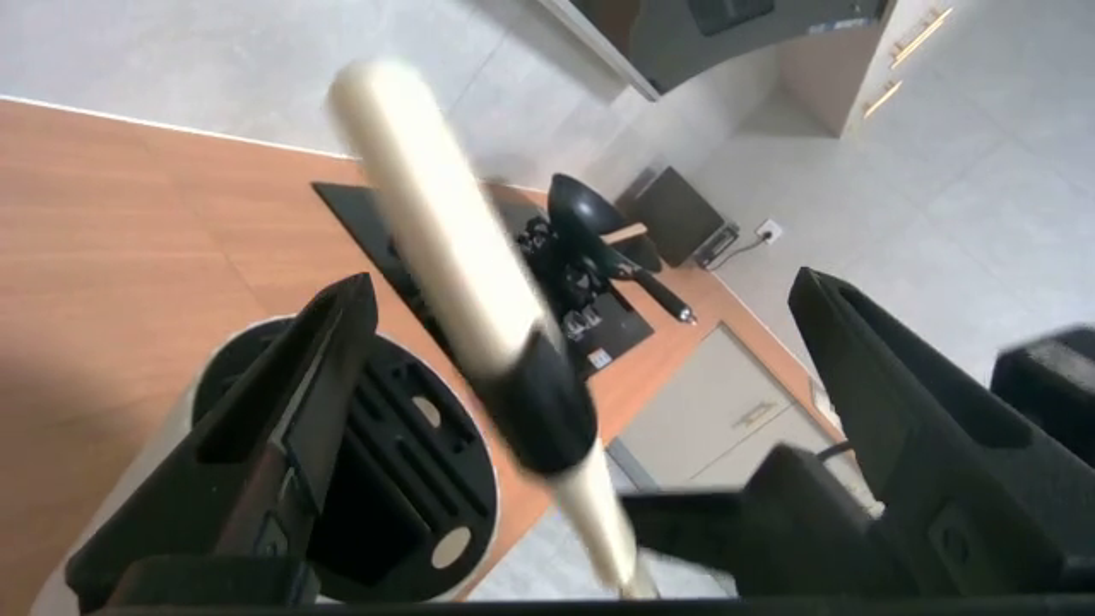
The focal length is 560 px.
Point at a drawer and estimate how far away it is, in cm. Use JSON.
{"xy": [721, 399], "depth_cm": 207.1}
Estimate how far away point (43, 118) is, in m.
0.507
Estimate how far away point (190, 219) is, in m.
0.554
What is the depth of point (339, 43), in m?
0.670
